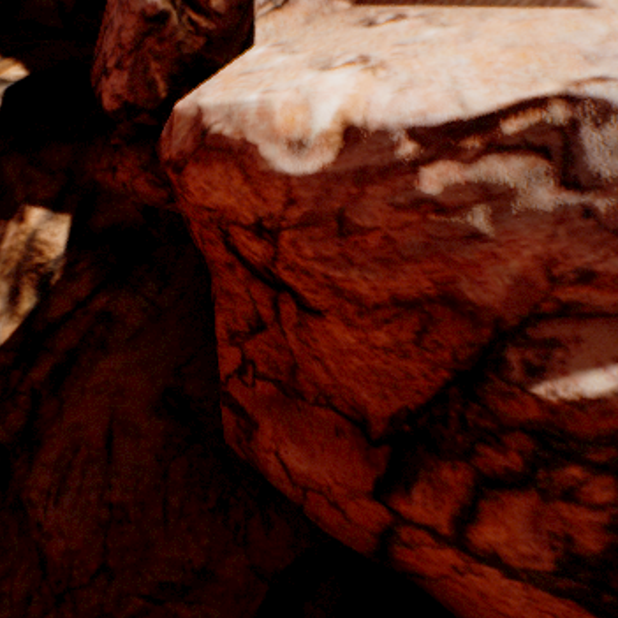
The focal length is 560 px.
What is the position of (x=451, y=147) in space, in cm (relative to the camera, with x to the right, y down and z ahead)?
(146, -172, 602)

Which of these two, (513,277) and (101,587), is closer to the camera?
(513,277)

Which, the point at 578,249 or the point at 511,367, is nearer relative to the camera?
the point at 578,249

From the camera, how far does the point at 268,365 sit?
29.5 ft

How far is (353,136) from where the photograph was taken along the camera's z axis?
6255mm

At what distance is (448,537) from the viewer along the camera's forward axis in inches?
298

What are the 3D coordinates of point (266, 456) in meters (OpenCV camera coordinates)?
(-0.73, 2.31, 9.25)

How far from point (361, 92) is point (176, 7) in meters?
5.40

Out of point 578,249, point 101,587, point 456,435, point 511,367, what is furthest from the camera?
point 101,587

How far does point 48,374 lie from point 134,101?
5480mm

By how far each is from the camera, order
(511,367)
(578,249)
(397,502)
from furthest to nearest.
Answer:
1. (397,502)
2. (511,367)
3. (578,249)

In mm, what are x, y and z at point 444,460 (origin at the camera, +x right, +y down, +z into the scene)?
(1583, 1796, 7366)

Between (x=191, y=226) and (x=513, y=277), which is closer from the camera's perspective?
(x=513, y=277)

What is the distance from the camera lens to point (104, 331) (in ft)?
34.3

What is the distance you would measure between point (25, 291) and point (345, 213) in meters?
7.20

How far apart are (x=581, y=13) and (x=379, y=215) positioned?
3967 millimetres

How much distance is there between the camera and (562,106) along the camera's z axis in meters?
6.12

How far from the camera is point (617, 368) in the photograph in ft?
19.4

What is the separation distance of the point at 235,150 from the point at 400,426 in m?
4.13

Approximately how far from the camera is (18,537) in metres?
9.04

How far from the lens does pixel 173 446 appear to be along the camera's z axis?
9.74 meters

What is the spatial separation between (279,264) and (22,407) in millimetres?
5915

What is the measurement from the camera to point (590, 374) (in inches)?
235
